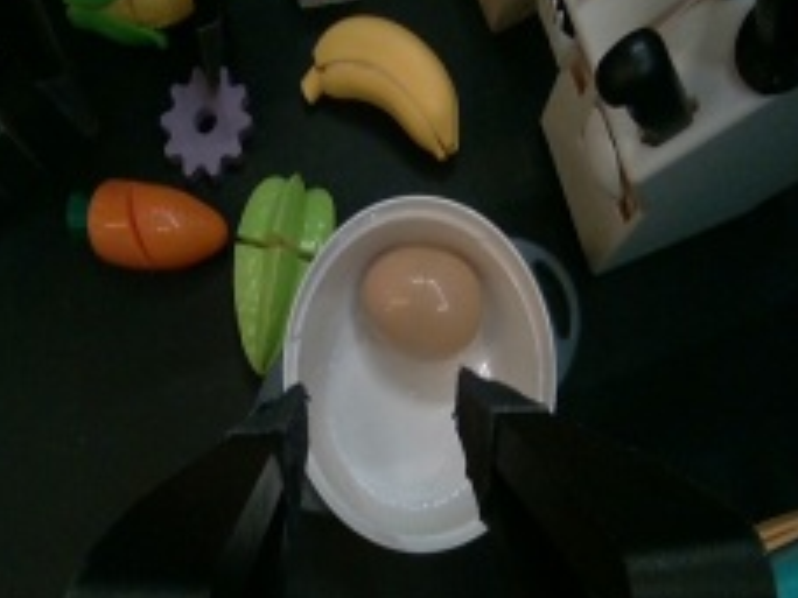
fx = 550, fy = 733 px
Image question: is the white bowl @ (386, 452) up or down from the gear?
Down.
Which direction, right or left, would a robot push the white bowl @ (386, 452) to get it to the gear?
Left.
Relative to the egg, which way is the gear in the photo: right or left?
Left.
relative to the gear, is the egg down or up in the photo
Down.
